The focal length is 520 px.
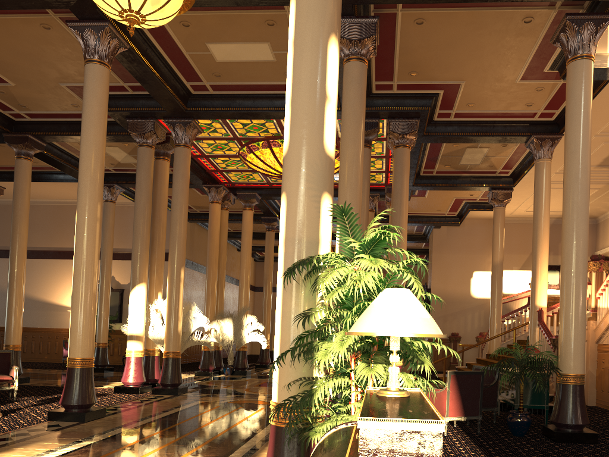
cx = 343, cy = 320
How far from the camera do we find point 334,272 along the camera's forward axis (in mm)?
2803

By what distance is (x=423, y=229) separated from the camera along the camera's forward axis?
23254 mm

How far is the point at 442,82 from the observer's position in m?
9.76

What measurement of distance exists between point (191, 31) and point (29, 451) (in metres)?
6.73

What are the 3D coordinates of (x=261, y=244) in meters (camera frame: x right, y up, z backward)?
(-4.58, 4.15, -28.11)

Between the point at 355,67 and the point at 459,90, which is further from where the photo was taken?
the point at 459,90

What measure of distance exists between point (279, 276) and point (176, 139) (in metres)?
9.18

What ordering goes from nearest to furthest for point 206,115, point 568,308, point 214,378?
1. point 568,308
2. point 206,115
3. point 214,378

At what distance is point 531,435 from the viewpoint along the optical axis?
295 inches

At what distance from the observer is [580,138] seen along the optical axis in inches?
284

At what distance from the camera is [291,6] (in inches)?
136

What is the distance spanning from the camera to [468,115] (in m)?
11.2

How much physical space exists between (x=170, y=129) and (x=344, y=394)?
10177 millimetres

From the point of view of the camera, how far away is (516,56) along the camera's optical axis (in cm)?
883

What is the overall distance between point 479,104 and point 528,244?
1137cm

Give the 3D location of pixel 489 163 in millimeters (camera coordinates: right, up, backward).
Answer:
(3925, 4320, -14258)

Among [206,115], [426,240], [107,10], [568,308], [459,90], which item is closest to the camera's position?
[107,10]

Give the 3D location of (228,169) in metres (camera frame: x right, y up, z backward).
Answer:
(-3.54, 4.48, -15.36)

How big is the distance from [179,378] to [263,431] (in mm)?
4602

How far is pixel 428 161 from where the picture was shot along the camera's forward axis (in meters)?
14.2

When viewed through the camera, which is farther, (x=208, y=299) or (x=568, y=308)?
(x=208, y=299)

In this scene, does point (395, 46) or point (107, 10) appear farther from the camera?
point (395, 46)

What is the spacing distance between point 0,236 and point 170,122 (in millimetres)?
13436
